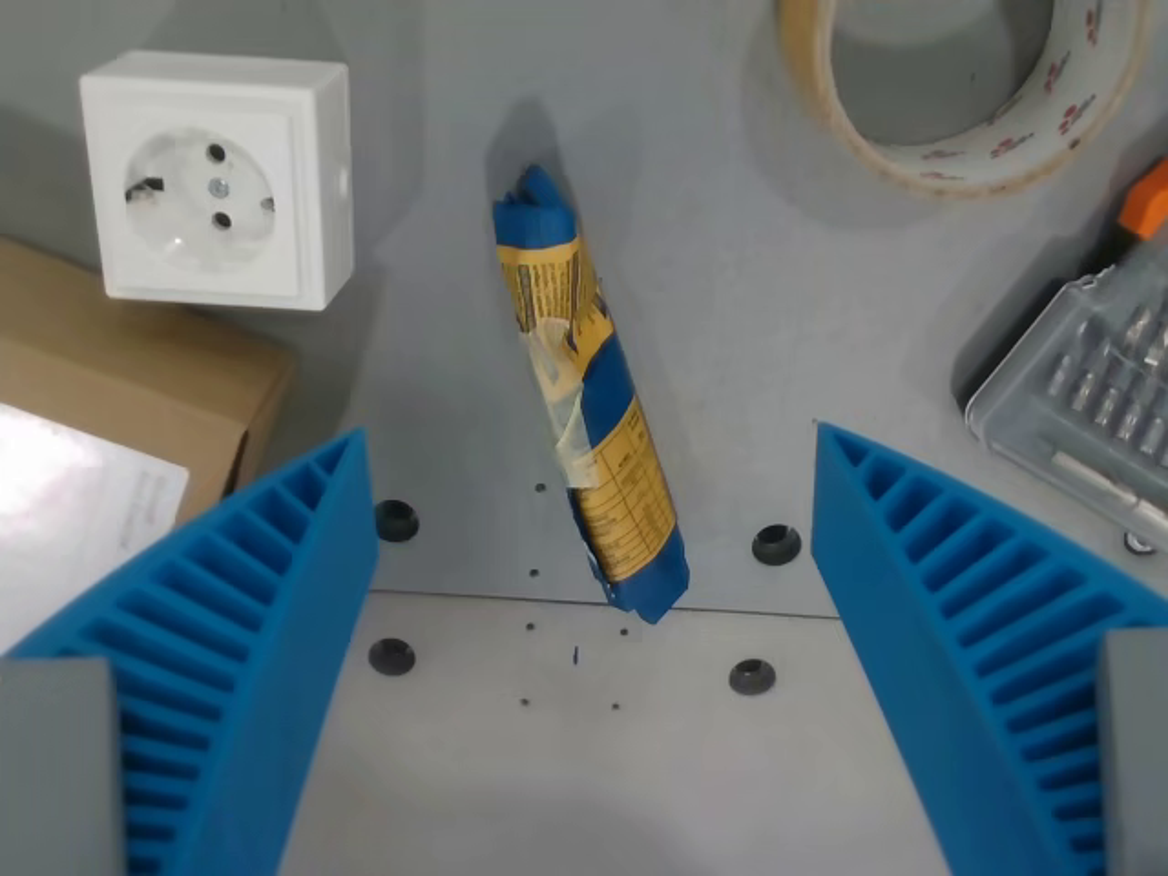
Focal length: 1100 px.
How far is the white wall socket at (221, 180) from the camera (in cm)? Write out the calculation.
True span ≈ 6.9 cm
Endpoints: (92, 180), (349, 180)
Span in pixels = 349 - 92 = 257 px
Depth = focal length × true span / span in pixels = 1100 × 6.9 / 257 = 29.5 cm
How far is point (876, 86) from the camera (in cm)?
33.5
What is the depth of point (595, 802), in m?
0.456
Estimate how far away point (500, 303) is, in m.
0.362
